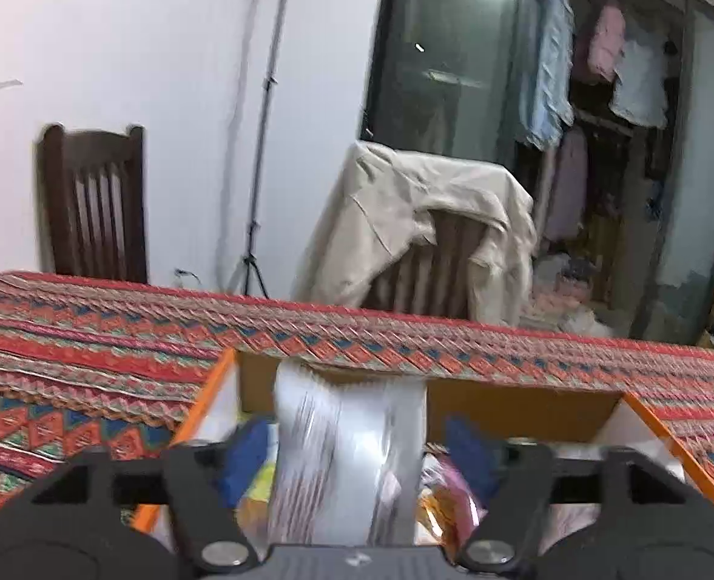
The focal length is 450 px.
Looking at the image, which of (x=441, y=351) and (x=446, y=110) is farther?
(x=446, y=110)

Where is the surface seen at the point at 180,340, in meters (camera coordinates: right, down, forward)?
(-0.187, 0.052, 0.454)

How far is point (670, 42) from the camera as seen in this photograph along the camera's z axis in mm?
2214

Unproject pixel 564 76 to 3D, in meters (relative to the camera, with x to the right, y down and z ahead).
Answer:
(1.189, -1.245, 2.216)

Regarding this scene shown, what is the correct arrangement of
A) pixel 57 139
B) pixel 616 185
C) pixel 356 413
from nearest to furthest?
pixel 356 413, pixel 57 139, pixel 616 185

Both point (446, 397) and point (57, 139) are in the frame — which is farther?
point (57, 139)

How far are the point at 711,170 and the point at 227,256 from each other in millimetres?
2591

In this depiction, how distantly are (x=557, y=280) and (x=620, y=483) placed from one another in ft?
12.593

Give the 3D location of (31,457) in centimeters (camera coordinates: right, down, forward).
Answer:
(-22.9, 11.5, 24.2)

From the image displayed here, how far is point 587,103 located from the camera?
267.4 cm

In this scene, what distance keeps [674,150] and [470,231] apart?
172.3 centimetres

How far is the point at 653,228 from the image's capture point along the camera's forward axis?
9.487ft

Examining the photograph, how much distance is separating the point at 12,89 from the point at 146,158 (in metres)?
0.542

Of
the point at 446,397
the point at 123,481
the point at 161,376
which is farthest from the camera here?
the point at 161,376

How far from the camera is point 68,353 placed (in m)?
0.383

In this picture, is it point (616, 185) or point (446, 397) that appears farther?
point (616, 185)

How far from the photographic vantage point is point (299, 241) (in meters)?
1.798

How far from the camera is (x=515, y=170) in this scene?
9.773 ft

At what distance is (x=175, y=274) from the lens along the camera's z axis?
1.378m

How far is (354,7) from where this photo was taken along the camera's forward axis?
157.9cm

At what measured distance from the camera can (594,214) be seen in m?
3.500

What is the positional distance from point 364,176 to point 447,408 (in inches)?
33.26

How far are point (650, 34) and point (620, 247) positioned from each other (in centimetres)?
184.1
